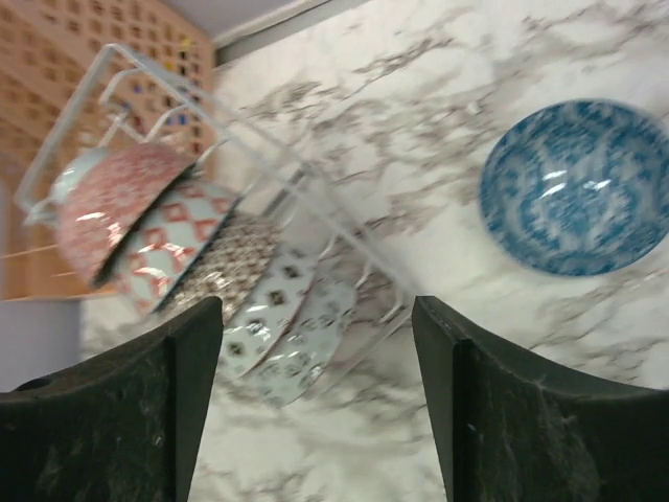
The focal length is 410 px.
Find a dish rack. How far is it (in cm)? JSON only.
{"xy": [286, 188], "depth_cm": 45.2}
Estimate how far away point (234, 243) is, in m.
0.270
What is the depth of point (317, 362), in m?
0.275
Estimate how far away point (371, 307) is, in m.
0.391
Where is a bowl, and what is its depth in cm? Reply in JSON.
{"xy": [575, 192], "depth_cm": 30.8}
